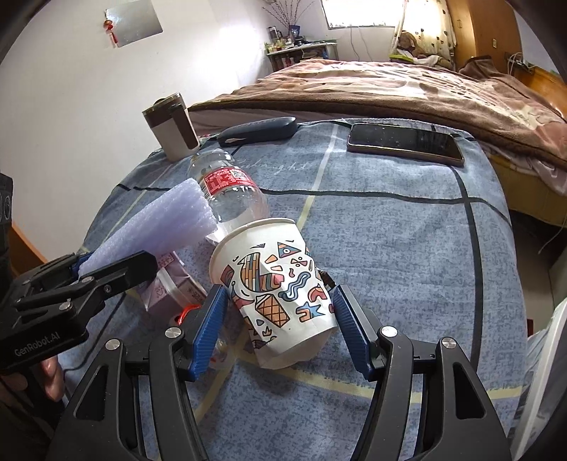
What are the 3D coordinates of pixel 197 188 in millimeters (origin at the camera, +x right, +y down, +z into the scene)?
(-49, -29, 125)

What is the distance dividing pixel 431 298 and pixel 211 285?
0.167 meters

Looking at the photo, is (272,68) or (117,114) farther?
(272,68)

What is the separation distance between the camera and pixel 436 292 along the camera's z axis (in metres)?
0.113

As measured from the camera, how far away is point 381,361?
62 millimetres

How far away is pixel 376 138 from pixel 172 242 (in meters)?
0.261

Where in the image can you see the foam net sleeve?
(184, 213)

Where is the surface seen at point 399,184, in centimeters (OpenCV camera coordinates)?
(11.8, -5.0, 18.5)

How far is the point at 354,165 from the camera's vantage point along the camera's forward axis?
0.222 m

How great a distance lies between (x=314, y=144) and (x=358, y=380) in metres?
0.275

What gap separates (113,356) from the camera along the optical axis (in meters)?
0.054

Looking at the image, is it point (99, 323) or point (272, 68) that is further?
point (272, 68)

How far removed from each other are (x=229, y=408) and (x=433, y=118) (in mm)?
686

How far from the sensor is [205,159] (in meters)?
0.201

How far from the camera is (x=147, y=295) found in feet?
0.379

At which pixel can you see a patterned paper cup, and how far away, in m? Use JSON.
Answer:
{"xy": [276, 284], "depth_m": 0.106}

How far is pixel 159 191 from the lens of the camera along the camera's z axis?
1.067 feet

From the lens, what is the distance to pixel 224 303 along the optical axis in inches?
4.39

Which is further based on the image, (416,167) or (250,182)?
(416,167)
